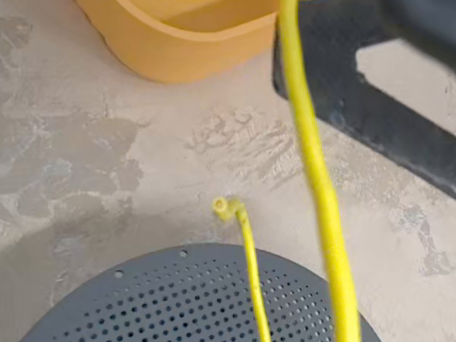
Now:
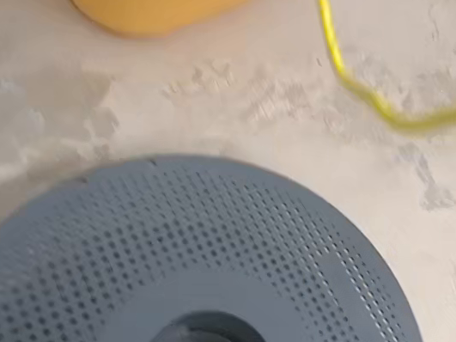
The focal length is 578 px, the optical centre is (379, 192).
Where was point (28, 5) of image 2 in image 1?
[61, 42]
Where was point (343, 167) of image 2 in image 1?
[351, 228]
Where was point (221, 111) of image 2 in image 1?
[240, 165]
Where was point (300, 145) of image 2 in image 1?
[312, 204]
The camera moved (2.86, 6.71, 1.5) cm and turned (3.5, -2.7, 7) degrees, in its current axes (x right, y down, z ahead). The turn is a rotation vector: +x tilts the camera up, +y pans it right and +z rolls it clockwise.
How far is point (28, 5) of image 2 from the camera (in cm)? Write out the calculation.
Match in image 1: (61, 42)
Lens distortion: small, but non-square pixels can throw off triangulation
Depth by eye ≈ 36.0 cm
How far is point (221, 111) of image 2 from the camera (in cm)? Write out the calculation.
Match in image 1: (240, 165)
Lens distortion: small, but non-square pixels can throw off triangulation
Depth by eye ≈ 38.0 cm
